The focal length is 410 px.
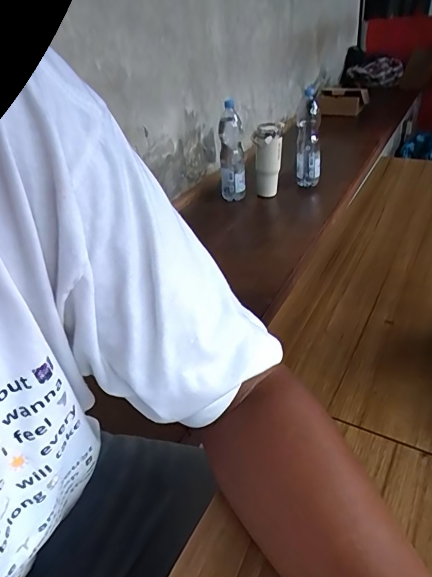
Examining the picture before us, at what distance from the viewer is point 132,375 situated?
0.878ft

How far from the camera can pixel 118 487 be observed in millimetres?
464

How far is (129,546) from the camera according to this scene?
44.0cm

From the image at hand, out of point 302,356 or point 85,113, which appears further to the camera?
point 302,356

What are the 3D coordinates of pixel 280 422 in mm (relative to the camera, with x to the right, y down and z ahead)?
(44, 91, 280)

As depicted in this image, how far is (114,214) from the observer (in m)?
0.225

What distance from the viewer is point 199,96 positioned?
1.532 m

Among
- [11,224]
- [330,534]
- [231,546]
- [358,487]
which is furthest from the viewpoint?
[231,546]

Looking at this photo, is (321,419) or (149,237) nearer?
(149,237)

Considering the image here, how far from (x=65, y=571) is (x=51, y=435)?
23.7 centimetres

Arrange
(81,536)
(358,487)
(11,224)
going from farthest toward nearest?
(81,536) > (358,487) > (11,224)

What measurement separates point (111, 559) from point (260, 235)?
121.5 cm

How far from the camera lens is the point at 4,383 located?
0.229m

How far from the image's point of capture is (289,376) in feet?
1.039

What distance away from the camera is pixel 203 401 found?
279 millimetres

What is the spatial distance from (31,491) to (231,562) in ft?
0.463

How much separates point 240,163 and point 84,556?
133.4 cm

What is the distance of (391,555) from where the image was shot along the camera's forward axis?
0.225 m

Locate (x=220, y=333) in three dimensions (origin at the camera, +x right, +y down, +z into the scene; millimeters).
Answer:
(3, 30, 275)

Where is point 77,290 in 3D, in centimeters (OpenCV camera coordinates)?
(-7.5, 0.1, 22.6)

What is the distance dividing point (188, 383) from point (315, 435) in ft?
0.301

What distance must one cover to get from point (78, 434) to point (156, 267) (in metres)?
0.144

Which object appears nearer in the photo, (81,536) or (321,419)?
(321,419)
